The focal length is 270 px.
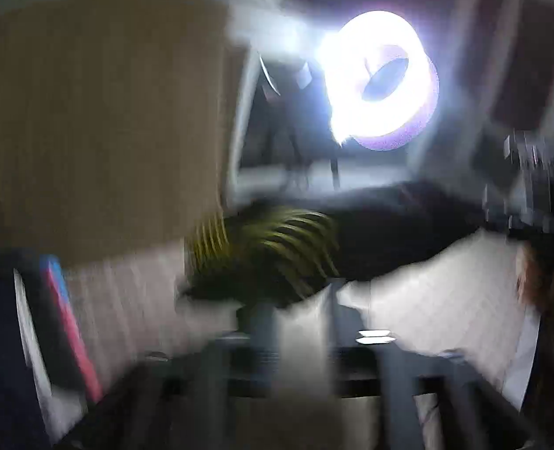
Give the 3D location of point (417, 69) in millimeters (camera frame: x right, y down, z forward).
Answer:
(302, -342, 462)

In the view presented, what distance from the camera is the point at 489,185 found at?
4.193ft

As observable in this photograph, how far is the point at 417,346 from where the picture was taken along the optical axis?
0.350 meters

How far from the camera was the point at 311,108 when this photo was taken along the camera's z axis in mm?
562

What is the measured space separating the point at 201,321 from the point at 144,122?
0.887ft

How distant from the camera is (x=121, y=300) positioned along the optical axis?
31.8cm

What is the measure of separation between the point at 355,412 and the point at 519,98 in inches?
71.32

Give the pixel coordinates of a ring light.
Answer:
(376, 79)

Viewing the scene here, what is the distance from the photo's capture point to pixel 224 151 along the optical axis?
0.505 m

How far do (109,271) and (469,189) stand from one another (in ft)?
4.568

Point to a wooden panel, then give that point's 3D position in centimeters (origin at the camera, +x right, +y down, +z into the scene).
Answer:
[86,114], at (-24.3, -13.2, 25.7)

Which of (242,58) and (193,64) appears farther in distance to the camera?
(242,58)

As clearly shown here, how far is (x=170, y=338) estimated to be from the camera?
29.8 centimetres

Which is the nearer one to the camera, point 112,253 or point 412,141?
point 112,253

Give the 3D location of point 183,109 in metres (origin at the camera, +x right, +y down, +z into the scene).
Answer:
(-0.133, -0.158, 0.336)

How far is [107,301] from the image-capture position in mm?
308

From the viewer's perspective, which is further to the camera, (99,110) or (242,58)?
(242,58)

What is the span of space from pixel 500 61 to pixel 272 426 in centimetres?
190.4

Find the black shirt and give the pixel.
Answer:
(372,233)

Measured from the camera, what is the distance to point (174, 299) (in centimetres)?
34.4
